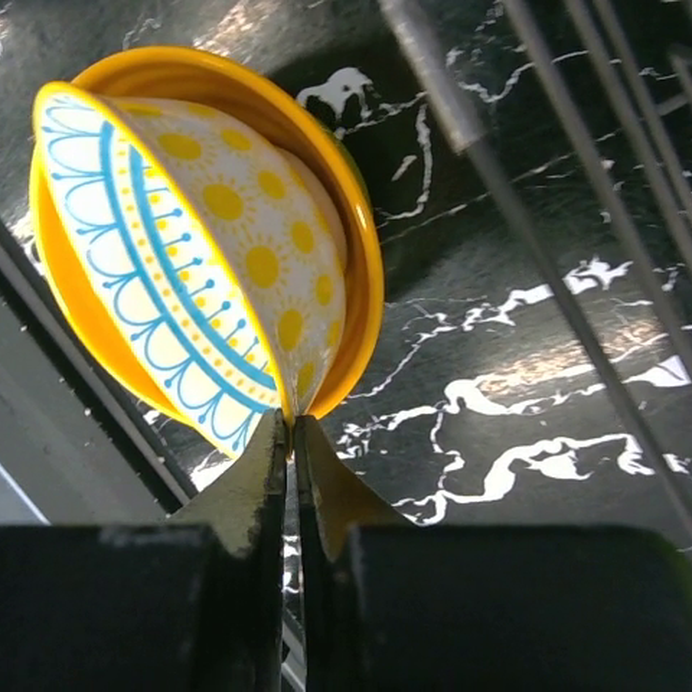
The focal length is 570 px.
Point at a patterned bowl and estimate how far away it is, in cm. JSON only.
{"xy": [185, 289], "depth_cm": 20.0}
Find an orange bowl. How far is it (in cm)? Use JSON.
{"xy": [156, 72], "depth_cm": 15.6}
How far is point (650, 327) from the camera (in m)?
0.20
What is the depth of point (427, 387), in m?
0.25
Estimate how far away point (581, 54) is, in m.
0.17
